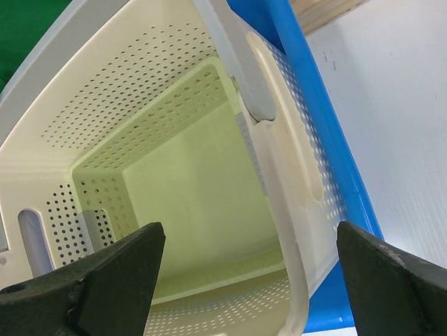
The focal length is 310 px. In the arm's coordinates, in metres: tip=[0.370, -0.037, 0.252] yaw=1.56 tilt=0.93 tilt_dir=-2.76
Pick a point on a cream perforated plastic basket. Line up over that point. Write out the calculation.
Cream perforated plastic basket: at (155, 86)
Where the gripper would land: (340, 195)
Offset right in the image ≈ -0.175 m
Offset up in the image ≈ 0.121 m
Image right, in the arm's axes = (cos(yaw), sin(yaw)) = (cos(1.56), sin(1.56)) = (0.011, 1.000)
Image up, in the arm's axes = (-sin(yaw), cos(yaw)) = (-1.000, 0.011)
Move = offset right × image right + offset up × image up = -0.175 × (0.011, 1.000) + 0.121 × (-1.000, 0.011) = (-0.123, -0.174) m
New position = tip + move = (0.370, -0.037) + (-0.123, -0.174) = (0.247, -0.211) m
Distance to move = √((-0.123)² + (-0.174)²) = 0.213 m
Lined up already (within 0.02 m)? 0.213 ≥ 0.02, so no
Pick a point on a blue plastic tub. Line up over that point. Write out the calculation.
Blue plastic tub: at (331, 302)
Where the gripper would land: (340, 195)
Offset right in the image ≈ 0.014 m (measured parallel to the ground, though from here the point appears left of the landing spot)
Offset up in the image ≈ -0.083 m
Image right, in the arm's axes = (cos(yaw), sin(yaw)) = (cos(1.56), sin(1.56)) = (0.011, 1.000)
Image up, in the arm's axes = (-sin(yaw), cos(yaw)) = (-1.000, 0.011)
Move = offset right × image right + offset up × image up = 0.014 × (0.011, 1.000) + (-0.083) × (-1.000, 0.011) = (0.083, 0.013) m
New position = tip + move = (0.370, -0.037) + (0.083, 0.013) = (0.453, -0.024) m
Distance to move = √(0.083² + 0.013²) = 0.084 m
Lined up already (within 0.02 m)? 0.084 ≥ 0.02, so no
